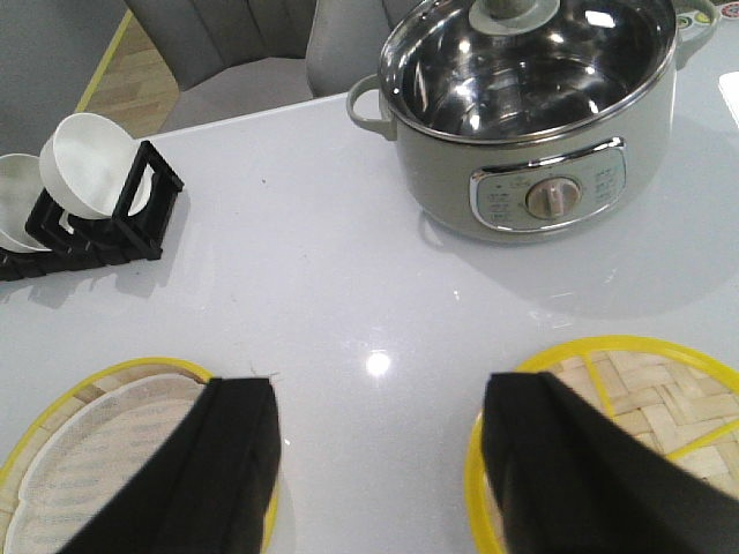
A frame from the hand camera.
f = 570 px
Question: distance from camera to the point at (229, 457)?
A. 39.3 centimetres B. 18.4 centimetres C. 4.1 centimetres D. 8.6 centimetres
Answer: D

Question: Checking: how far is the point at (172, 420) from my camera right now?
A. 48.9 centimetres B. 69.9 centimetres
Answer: A

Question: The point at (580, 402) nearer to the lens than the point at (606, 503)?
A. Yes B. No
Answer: B

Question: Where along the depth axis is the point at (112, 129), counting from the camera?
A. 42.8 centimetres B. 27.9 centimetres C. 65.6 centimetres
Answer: C

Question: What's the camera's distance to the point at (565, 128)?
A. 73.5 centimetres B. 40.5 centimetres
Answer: B

